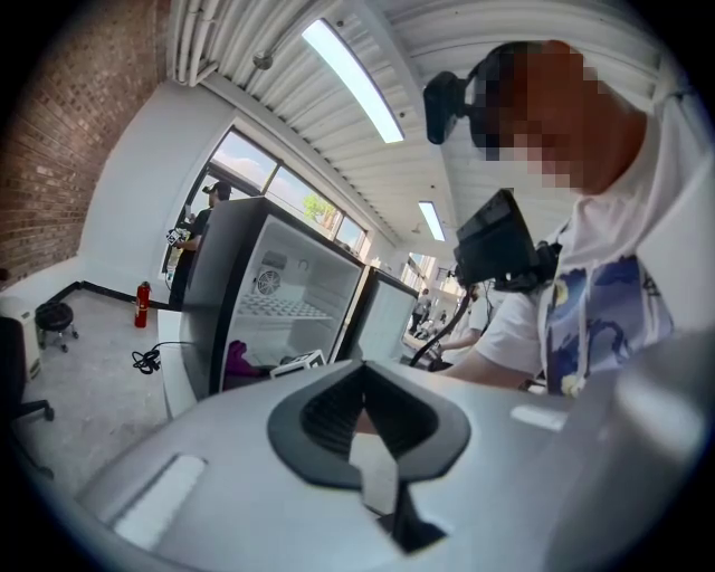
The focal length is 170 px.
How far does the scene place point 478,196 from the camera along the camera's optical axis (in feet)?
5.96

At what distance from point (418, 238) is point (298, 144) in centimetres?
315.8

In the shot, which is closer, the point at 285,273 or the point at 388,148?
the point at 285,273

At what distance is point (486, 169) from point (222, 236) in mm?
2268

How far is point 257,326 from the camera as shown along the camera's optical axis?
50.9 cm

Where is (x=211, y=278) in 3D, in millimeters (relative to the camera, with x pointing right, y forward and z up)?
(-281, 263, 1)

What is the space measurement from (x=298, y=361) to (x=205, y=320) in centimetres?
20.2

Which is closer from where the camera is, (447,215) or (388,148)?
(388,148)

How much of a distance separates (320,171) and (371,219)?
1.52 m

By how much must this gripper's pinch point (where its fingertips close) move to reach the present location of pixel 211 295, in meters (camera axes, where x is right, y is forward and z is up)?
(-0.275, 0.139, 0.024)

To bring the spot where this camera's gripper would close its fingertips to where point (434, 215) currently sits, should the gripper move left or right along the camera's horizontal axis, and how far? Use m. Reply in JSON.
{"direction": "right", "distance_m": 1.033}

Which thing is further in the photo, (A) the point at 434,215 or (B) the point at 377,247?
(B) the point at 377,247

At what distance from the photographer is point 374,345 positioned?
645mm

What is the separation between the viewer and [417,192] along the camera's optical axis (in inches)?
93.07

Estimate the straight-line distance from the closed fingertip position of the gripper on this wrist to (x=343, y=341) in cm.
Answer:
44.8

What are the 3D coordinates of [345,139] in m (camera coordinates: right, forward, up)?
(-0.166, 1.759, 1.768)

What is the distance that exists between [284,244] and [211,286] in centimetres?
27.0

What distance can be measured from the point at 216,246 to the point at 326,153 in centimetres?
259.9

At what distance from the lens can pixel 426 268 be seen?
12.899 feet

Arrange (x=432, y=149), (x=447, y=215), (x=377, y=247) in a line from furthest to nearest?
(x=377, y=247) → (x=447, y=215) → (x=432, y=149)

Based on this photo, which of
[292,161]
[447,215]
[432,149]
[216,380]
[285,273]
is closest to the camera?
[216,380]

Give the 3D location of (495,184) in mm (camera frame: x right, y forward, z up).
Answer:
(1596, 1501, 1110)

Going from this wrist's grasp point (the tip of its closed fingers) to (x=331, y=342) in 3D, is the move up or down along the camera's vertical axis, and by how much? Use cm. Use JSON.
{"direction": "down", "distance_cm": 15.7}

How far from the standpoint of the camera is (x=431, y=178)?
1930 millimetres

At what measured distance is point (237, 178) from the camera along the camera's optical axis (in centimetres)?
181.9

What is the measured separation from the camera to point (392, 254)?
4448 millimetres

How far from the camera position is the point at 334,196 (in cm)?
292.3
